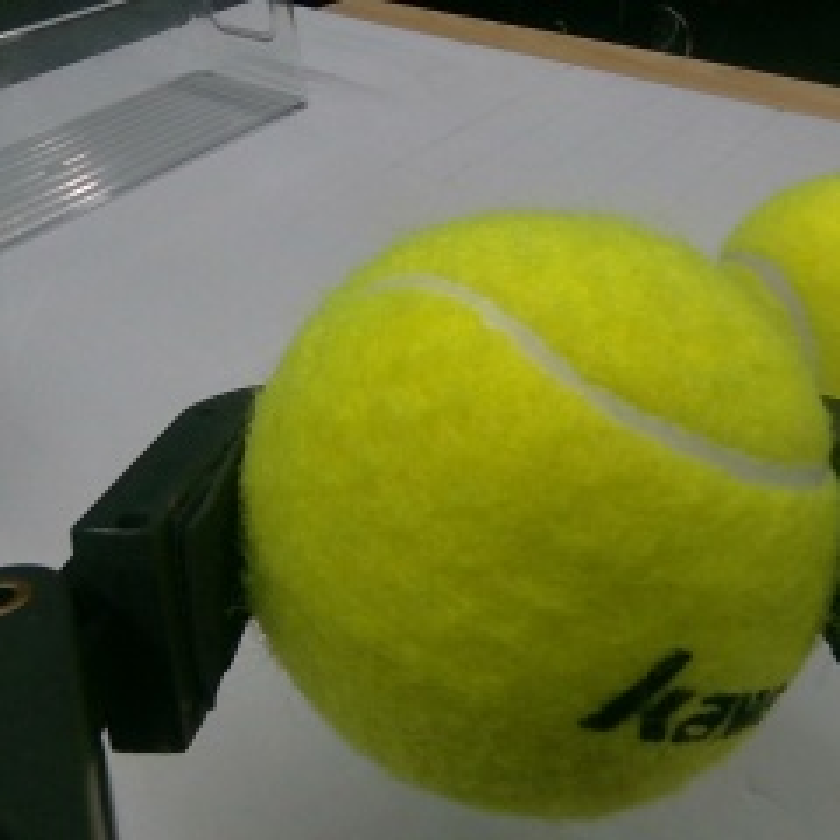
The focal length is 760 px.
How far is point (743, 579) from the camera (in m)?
0.054
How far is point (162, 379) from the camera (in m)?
0.239
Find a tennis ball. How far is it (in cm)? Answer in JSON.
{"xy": [540, 495], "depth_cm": 5.0}
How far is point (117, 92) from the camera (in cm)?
31.6
